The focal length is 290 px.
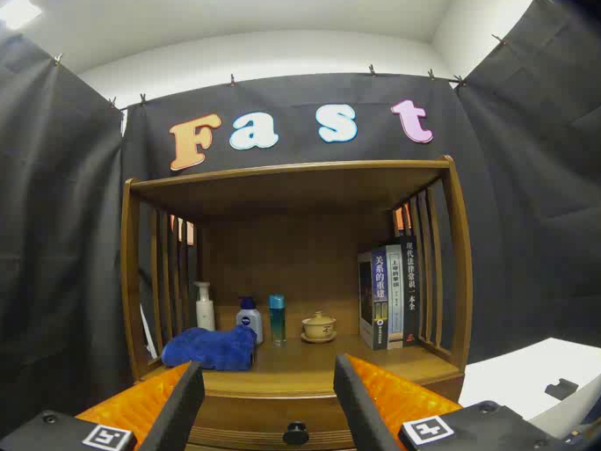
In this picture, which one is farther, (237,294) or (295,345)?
(237,294)

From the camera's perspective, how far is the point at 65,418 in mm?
48

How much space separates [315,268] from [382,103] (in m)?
1.214

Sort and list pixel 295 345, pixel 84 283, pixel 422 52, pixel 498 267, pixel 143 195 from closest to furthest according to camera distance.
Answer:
1. pixel 143 195
2. pixel 295 345
3. pixel 84 283
4. pixel 498 267
5. pixel 422 52

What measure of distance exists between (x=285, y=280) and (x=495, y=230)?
46.41 inches

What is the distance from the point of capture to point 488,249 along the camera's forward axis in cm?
123.2

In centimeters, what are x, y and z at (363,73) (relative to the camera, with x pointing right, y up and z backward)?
(41.8, 108.8, -153.1)

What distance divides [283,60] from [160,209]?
1801 mm

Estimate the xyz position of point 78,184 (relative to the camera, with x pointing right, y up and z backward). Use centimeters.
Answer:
(-97.2, 23.9, -99.3)

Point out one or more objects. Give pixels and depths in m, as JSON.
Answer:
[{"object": "drawer", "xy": [259, 427], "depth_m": 0.352}, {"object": "countertop", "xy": [304, 363], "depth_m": 0.527}]

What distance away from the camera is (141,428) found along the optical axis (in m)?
0.063

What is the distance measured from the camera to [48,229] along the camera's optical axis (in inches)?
30.30

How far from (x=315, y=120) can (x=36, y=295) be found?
151.9cm

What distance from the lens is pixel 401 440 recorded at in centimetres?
6.3

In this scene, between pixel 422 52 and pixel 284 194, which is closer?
pixel 284 194

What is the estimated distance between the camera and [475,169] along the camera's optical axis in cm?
134.0

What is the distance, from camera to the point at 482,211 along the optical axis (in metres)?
1.279

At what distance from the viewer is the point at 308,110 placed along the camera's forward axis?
142.2cm
